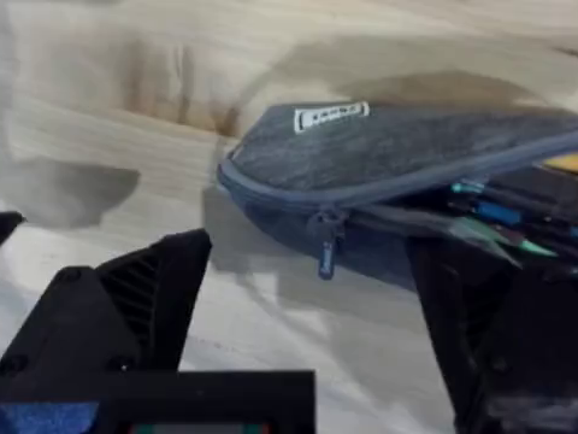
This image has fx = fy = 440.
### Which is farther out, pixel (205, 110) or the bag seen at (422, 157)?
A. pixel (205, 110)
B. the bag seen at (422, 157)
A

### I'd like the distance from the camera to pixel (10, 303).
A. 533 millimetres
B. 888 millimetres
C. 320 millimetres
C

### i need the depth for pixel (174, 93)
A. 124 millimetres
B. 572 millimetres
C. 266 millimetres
C

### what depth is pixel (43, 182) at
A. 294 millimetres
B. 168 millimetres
A

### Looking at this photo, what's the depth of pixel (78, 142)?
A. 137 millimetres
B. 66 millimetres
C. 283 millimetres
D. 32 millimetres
C

